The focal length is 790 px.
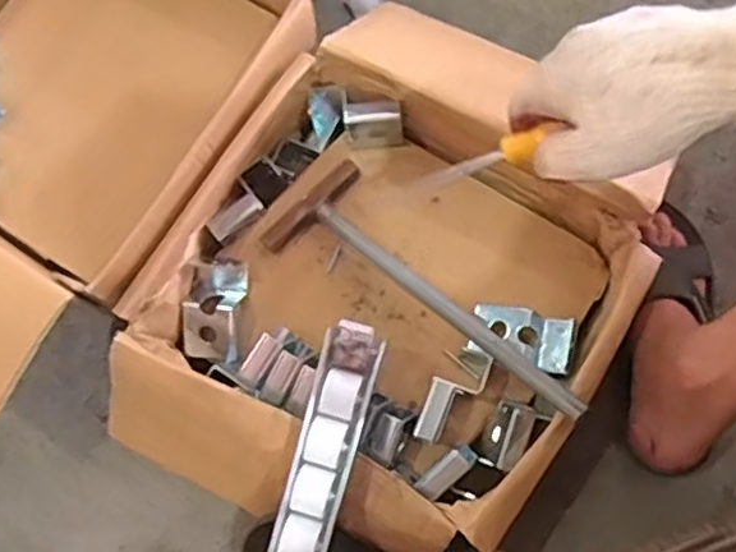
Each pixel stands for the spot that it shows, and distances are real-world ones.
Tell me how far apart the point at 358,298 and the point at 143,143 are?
0.828ft

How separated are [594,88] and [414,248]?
0.325 metres

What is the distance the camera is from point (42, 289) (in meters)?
0.615

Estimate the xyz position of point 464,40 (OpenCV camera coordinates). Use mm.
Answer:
(87, -214, 711)

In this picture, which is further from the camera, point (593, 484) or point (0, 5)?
point (0, 5)

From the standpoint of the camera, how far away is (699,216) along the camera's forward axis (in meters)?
0.732

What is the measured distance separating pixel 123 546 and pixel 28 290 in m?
0.239

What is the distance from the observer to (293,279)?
685 mm

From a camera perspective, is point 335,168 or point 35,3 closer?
point 335,168

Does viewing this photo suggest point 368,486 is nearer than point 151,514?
Yes

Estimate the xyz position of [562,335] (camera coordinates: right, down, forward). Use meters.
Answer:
(0.159, 0.049, 0.638)

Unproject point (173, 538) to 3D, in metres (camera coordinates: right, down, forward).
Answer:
(-0.169, 0.228, 0.693)

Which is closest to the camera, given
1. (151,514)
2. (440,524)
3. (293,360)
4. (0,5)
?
(440,524)

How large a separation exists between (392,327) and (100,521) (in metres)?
0.308

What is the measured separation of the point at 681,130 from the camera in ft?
1.196

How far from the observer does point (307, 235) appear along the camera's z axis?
692mm

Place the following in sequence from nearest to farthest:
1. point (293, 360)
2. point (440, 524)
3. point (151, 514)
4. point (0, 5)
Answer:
1. point (440, 524)
2. point (293, 360)
3. point (151, 514)
4. point (0, 5)

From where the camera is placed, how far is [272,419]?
603 mm

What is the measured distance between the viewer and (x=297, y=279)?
685 millimetres

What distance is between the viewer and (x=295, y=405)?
64.2 cm

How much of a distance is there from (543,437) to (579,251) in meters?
0.185

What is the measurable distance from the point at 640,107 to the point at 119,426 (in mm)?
517

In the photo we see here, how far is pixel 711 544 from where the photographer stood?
476 mm
